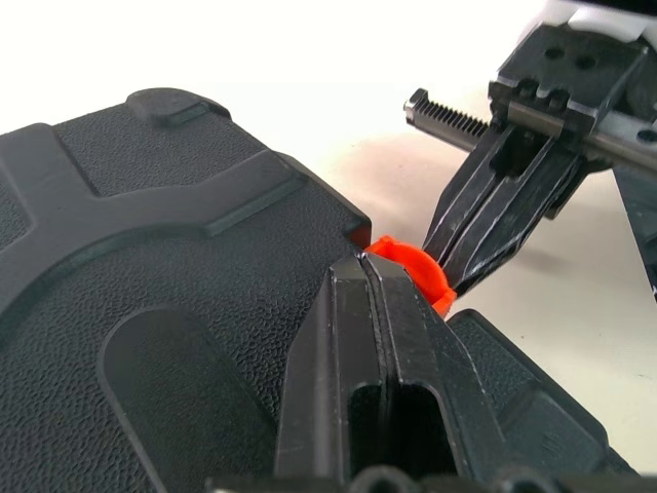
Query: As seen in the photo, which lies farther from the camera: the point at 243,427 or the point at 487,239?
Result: the point at 487,239
